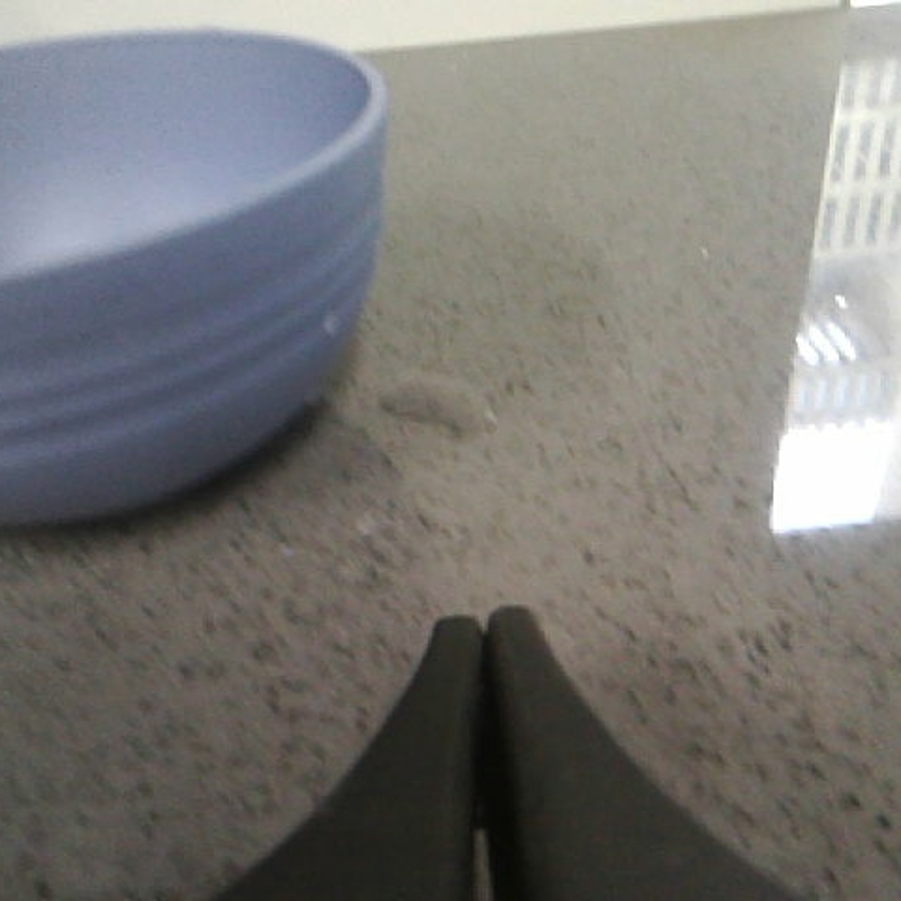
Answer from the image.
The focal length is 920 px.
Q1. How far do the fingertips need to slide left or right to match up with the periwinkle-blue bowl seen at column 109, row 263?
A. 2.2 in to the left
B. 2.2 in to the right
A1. A. 2.2 in to the left

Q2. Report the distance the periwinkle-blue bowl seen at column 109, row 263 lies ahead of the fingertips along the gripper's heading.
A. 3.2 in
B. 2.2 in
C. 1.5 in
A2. C. 1.5 in

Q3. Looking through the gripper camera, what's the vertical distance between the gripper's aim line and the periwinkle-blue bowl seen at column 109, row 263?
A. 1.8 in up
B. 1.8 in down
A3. A. 1.8 in up

